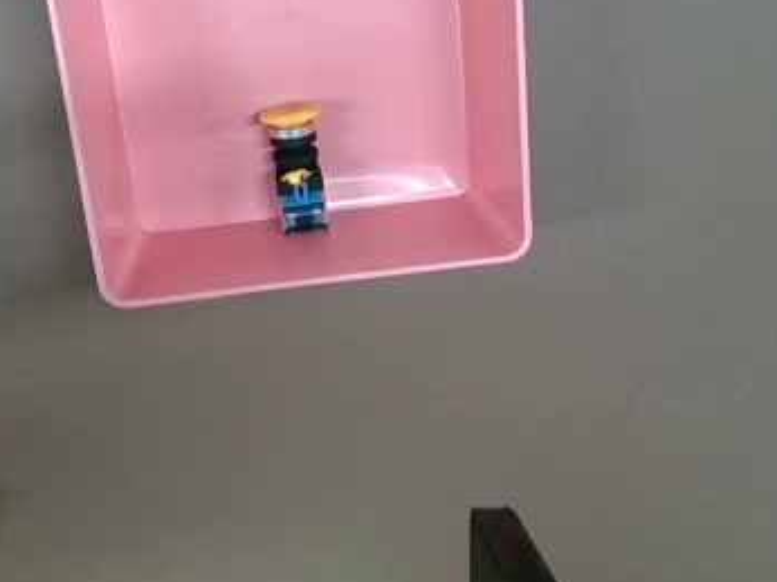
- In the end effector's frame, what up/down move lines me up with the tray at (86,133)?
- 6.2 centimeters up
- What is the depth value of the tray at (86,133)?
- About 47.5 centimeters
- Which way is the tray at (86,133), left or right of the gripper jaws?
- Left
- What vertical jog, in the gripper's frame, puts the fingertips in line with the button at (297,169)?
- 3.9 centimeters up
